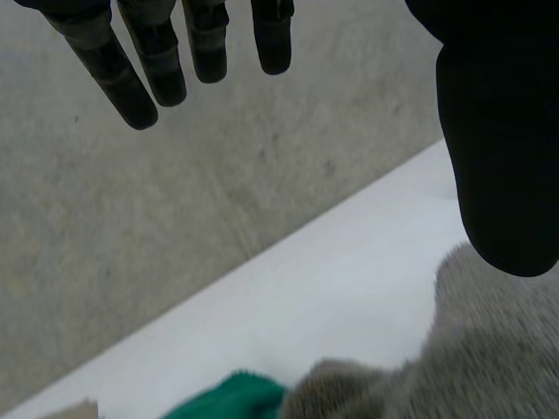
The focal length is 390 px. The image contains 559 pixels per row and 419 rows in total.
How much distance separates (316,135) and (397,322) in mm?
435

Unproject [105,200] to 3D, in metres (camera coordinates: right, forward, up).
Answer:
(-0.256, 0.574, 0.013)

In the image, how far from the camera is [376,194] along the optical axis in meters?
0.708

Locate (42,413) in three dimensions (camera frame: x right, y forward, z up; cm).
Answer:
(-30.8, 50.1, -26.5)

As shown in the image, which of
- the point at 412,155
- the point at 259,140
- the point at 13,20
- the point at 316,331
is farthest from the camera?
the point at 412,155

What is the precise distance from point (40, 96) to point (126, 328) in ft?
1.164

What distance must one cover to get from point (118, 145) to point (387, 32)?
0.560m

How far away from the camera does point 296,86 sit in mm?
696

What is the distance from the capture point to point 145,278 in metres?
0.605

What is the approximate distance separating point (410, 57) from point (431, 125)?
0.149 metres

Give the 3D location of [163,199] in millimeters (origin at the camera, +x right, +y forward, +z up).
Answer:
(-181, 609, 16)

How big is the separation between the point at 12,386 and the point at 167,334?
0.223m

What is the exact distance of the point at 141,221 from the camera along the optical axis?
0.597m

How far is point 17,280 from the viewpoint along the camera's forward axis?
53.2 cm

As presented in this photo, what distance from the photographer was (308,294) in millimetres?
477

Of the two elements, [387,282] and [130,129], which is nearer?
[387,282]

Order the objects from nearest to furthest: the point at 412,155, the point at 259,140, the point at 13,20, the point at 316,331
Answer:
the point at 316,331, the point at 13,20, the point at 259,140, the point at 412,155

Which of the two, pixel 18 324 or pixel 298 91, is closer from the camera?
pixel 18 324

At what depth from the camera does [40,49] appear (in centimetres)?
52.4

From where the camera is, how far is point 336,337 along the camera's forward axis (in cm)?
38.1

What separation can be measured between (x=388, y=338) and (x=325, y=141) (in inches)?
17.83

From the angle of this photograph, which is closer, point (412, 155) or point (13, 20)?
point (13, 20)

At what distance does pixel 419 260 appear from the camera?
0.443 m
